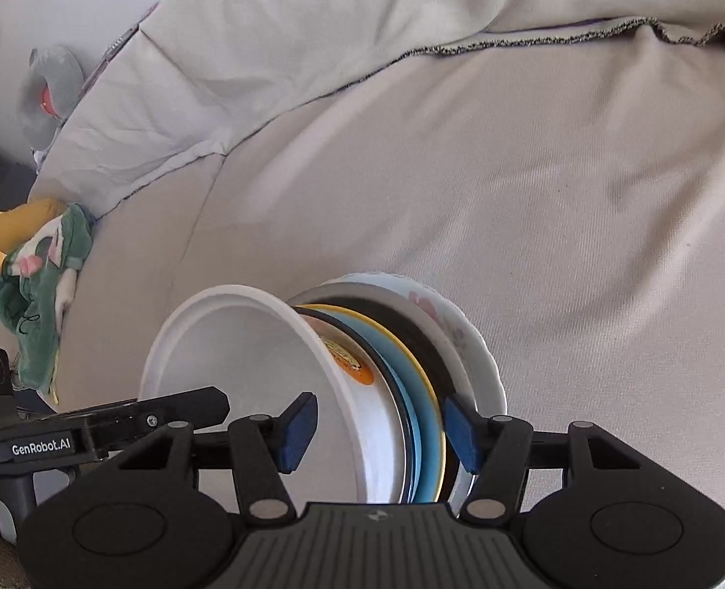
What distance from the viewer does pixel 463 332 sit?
15.5 centimetres

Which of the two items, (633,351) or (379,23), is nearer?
(633,351)

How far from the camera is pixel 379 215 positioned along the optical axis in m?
0.305

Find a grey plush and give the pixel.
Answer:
[48, 94]

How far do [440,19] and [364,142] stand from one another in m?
0.194

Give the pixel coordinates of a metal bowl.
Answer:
(423,335)

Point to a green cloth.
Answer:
[43,286]

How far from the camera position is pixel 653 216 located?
184 mm

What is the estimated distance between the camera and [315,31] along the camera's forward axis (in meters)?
0.398

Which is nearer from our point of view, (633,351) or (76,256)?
(633,351)

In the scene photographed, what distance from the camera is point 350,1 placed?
350mm

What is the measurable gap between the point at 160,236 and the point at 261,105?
28.6 centimetres

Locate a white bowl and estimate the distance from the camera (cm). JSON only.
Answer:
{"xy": [235, 355], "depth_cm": 17.1}

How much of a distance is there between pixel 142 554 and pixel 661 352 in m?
0.241

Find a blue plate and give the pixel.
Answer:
(426,439)

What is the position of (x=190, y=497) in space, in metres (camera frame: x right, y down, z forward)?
(-0.031, 0.035, 0.053)

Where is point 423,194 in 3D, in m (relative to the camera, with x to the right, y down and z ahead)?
(0.049, -0.081, 0.290)

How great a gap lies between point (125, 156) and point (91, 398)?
543 millimetres

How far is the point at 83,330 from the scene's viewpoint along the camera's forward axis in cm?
65.1

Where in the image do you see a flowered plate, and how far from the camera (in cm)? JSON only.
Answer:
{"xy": [465, 334], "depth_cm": 15.5}

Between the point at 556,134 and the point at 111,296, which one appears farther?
the point at 111,296

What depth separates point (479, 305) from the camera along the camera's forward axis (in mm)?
232

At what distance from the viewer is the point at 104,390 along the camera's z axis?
505 millimetres
